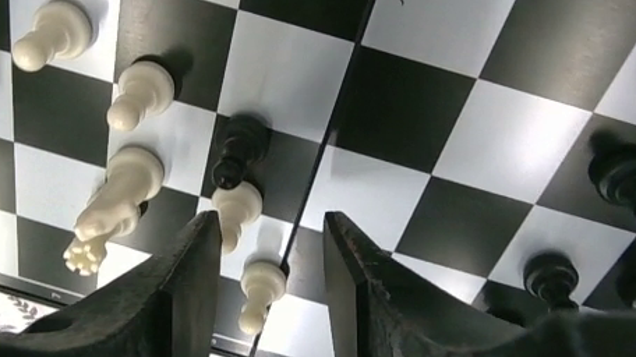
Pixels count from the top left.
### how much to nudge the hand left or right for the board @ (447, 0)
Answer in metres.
Roughly 0.044 metres right.

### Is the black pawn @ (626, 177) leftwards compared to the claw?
no

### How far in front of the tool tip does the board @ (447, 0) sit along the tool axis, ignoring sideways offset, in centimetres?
Estimated 3.3 centimetres.

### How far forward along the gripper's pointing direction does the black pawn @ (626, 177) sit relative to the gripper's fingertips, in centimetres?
0.5 centimetres.

